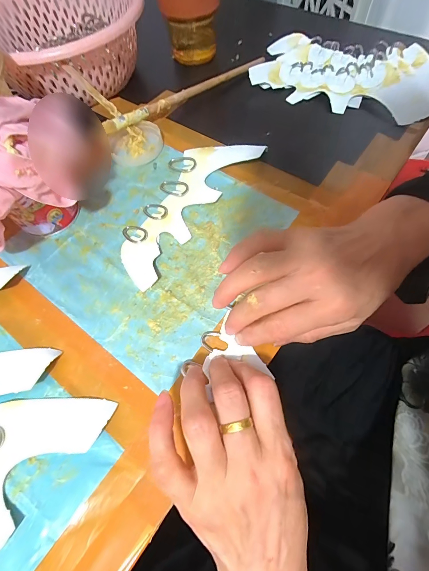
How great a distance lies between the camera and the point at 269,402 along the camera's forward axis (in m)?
0.178

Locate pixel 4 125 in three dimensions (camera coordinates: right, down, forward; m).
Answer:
(-0.156, -0.119, 0.210)

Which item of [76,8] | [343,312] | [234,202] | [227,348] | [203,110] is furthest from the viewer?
[76,8]

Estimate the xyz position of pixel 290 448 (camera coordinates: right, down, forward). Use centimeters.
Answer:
(4.6, 10.0, 17.2)

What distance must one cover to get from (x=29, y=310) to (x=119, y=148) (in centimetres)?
21.5

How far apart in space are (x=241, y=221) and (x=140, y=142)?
167mm

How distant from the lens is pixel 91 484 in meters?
0.198

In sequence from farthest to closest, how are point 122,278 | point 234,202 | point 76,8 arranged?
point 76,8 > point 234,202 > point 122,278

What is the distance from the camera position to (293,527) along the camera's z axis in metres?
0.168

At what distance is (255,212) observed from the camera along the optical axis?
0.295m

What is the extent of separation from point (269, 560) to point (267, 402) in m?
0.088

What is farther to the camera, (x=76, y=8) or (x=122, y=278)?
(x=76, y=8)

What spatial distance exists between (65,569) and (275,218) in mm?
315

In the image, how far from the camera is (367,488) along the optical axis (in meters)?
0.352

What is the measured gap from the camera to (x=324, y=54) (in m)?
0.386

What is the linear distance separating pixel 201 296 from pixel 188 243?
6.1 centimetres

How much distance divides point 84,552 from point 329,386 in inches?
13.65

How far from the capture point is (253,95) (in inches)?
15.15

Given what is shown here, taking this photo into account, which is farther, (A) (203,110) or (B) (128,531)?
(A) (203,110)

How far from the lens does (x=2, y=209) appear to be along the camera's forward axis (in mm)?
221

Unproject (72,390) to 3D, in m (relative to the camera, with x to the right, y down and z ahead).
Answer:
(-0.114, 0.084, 0.226)

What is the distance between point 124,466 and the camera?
0.202m

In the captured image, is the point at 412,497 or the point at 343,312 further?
the point at 412,497
